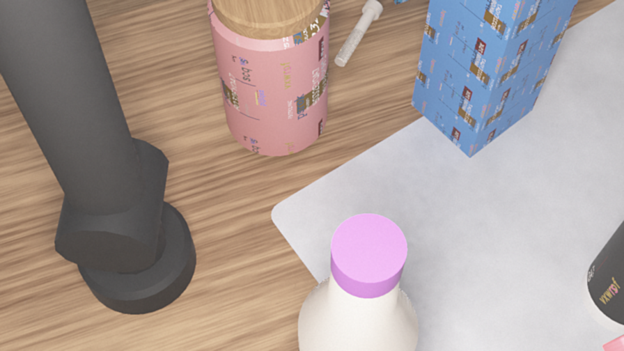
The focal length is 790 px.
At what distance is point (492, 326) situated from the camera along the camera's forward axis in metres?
0.537

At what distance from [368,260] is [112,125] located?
156 millimetres

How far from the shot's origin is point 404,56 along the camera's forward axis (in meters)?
0.653

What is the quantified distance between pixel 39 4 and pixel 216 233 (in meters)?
0.293

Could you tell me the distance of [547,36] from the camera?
1.723 ft

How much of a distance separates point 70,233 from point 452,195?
27.9cm

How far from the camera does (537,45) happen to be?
525mm

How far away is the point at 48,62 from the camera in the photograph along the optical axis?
0.329 meters

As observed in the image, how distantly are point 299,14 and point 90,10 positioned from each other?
1.130 meters

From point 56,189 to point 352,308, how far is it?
33.6cm

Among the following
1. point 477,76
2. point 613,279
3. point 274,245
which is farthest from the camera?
point 274,245

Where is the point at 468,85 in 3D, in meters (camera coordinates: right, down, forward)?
(0.108, -0.062, 0.546)

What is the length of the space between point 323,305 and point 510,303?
227 millimetres

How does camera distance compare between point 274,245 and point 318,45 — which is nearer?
point 318,45

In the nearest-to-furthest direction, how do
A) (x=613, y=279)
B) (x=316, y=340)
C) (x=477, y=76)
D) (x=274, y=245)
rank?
(x=316, y=340)
(x=613, y=279)
(x=477, y=76)
(x=274, y=245)

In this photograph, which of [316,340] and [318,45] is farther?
[318,45]

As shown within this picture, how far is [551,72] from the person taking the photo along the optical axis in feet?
2.113

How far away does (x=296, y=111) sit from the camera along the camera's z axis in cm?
55.3

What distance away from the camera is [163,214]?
1.777 ft

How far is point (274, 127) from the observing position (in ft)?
1.854

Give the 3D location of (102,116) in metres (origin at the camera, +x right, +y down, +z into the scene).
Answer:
(-0.100, -0.028, 0.379)

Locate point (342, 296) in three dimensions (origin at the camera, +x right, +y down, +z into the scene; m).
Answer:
(0.013, 0.050, 0.329)

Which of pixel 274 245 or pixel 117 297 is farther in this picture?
pixel 274 245
